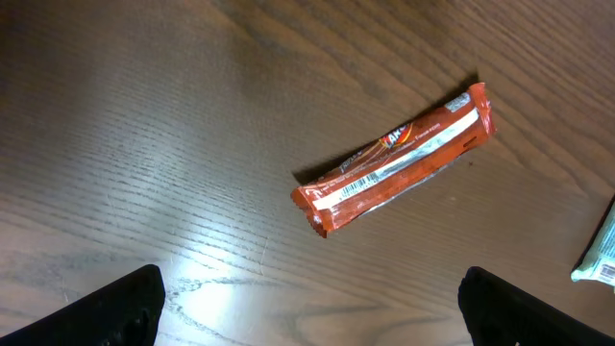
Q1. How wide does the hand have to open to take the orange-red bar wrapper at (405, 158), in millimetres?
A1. 47 mm

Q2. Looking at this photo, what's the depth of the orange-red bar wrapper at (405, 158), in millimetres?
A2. 244 mm

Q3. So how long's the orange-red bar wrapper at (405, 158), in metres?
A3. 0.172 m

